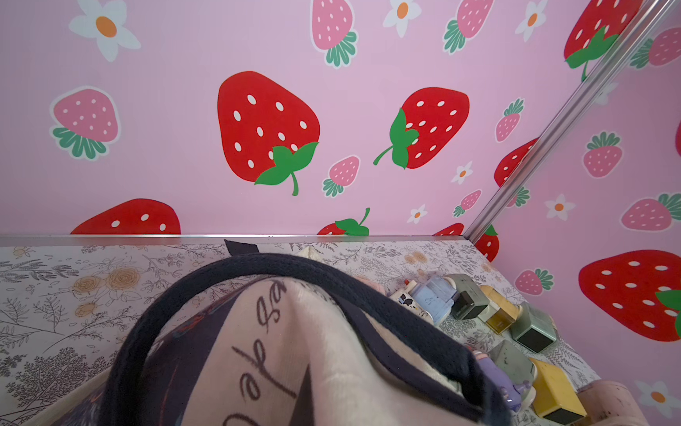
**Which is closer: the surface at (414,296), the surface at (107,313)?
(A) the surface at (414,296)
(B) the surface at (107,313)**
(B) the surface at (107,313)

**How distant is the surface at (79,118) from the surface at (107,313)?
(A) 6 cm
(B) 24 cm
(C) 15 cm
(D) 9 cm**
(B) 24 cm

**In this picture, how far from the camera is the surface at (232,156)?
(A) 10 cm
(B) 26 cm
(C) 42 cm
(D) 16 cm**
(C) 42 cm

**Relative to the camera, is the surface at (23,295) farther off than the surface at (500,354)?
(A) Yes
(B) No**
(B) No

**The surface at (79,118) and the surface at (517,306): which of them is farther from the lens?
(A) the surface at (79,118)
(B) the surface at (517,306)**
(B) the surface at (517,306)

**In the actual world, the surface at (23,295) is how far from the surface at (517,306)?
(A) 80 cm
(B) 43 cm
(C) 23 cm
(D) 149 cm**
(A) 80 cm

